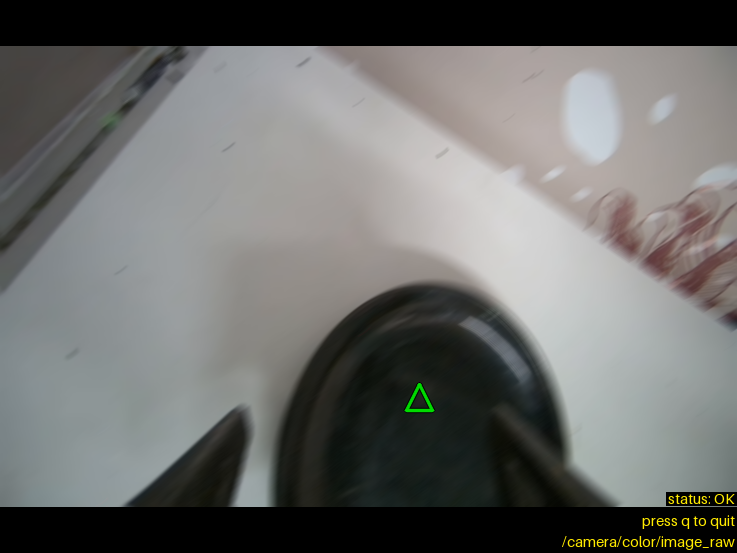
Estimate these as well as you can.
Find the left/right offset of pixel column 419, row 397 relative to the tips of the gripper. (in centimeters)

2.8 cm right

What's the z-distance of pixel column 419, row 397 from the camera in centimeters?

Approximately 13.2 cm

